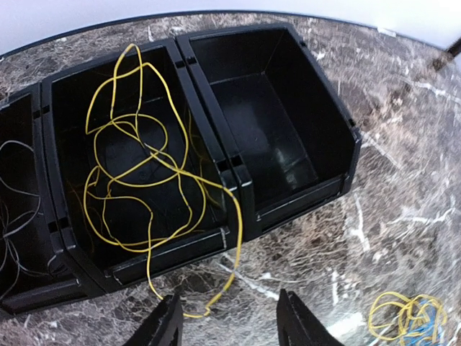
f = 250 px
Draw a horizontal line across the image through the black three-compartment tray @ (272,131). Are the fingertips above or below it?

Below.

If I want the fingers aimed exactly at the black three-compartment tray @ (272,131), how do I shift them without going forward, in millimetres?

49 millimeters right and 22 millimeters up.

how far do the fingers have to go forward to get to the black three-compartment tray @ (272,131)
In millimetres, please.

197 millimeters.

